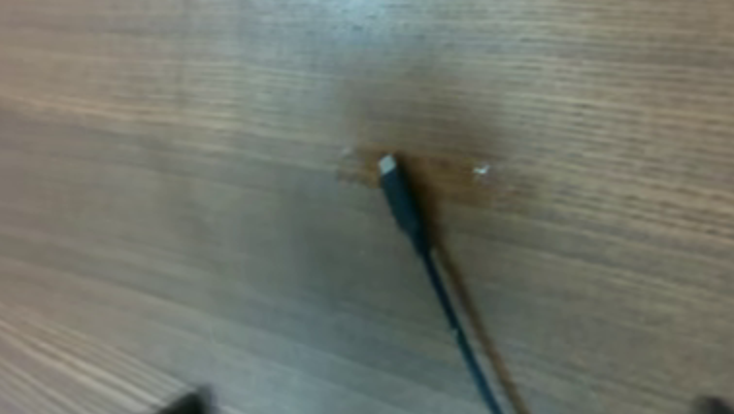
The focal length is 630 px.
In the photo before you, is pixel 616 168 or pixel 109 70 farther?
pixel 109 70

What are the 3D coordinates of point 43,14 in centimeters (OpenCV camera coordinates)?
(-18.2, -11.0, 38.3)

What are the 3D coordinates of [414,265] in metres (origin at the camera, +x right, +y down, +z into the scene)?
(0.020, 0.023, 0.250)

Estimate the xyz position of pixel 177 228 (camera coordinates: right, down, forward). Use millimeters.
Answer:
(-92, 10, 329)

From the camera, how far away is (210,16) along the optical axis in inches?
12.06

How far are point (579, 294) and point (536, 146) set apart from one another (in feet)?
0.18

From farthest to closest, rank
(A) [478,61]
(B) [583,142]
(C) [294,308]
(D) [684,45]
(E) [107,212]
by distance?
(E) [107,212] → (C) [294,308] → (A) [478,61] → (B) [583,142] → (D) [684,45]

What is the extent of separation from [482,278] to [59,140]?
27.0cm

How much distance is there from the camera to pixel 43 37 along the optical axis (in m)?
0.39

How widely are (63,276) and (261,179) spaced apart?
166 mm

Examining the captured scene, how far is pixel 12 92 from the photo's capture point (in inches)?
16.00

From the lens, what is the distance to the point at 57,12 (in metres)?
0.38

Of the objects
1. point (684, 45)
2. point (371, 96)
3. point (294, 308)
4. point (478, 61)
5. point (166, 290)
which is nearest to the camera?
point (684, 45)

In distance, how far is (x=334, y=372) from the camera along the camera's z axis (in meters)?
0.28

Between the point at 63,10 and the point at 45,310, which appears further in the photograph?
the point at 45,310

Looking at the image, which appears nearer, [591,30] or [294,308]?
[591,30]

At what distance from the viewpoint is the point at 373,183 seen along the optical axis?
25.9 cm

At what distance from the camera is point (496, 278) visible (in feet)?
0.76

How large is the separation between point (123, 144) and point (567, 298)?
247mm

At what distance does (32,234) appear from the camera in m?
0.40

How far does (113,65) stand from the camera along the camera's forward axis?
1.148 ft

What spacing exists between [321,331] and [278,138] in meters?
0.09

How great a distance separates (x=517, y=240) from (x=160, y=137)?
19.6 cm
